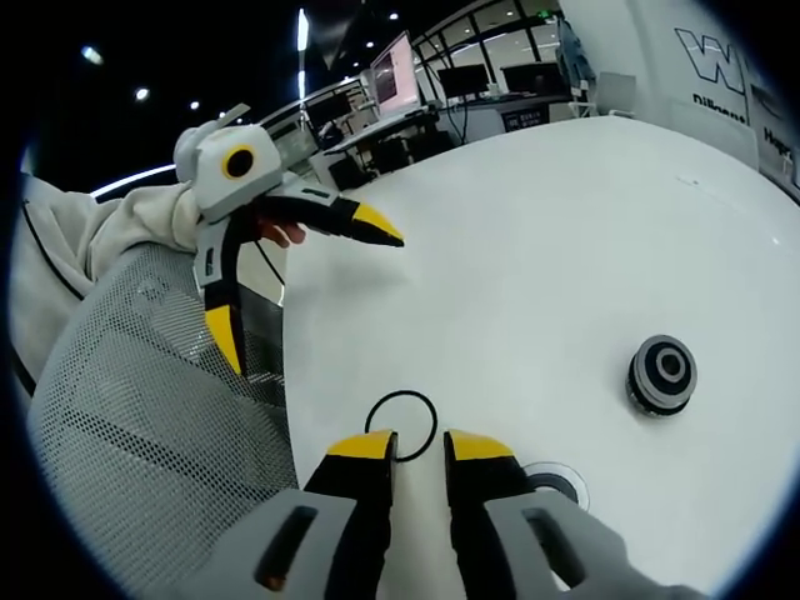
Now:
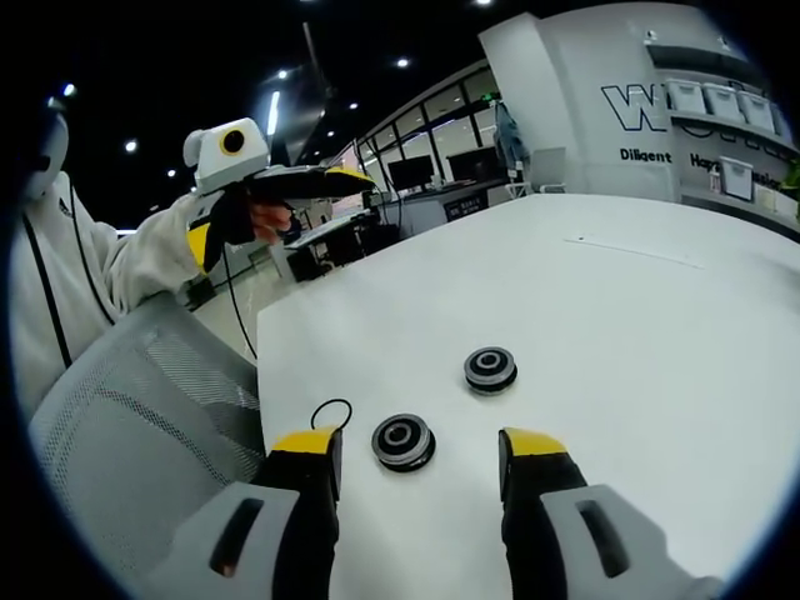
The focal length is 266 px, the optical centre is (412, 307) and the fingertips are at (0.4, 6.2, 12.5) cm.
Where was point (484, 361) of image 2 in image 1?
[666, 368]
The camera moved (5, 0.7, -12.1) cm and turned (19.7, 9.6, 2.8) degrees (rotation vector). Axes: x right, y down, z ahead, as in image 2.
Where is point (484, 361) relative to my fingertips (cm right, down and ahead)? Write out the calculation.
Same point in image 1: (666, 368)
Lens distortion: too large to triangulate
Depth by eye ≈ 20.8 cm
Right of the camera ≈ 5.9 cm
Down from the camera ≈ 4.5 cm
Offset = (right, down, depth) - fingertips = (5.9, 4.5, 20.8) - (0.4, 6.2, 12.5) = (5.5, -1.7, 8.3) cm
Would the fingertips close on that exact spot? no
